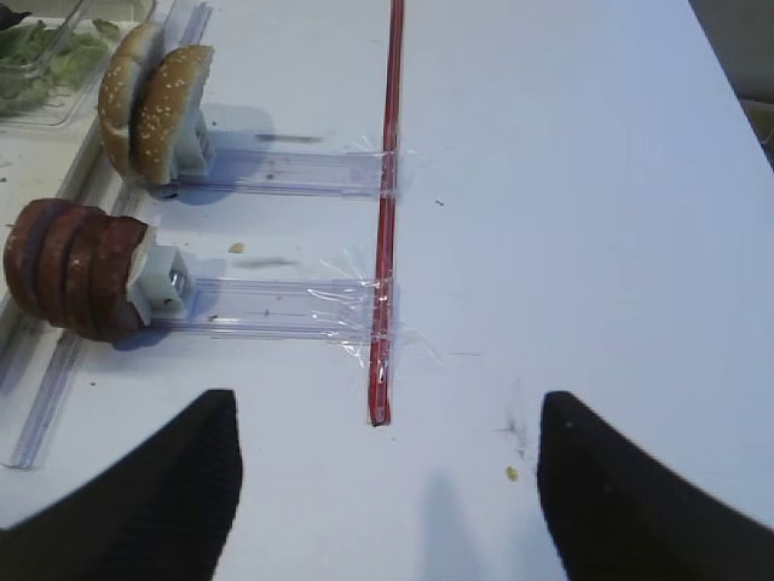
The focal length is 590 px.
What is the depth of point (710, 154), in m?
0.43
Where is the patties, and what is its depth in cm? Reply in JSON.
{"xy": [73, 268], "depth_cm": 27.9}
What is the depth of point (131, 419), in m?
0.30
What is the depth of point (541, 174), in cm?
40.9
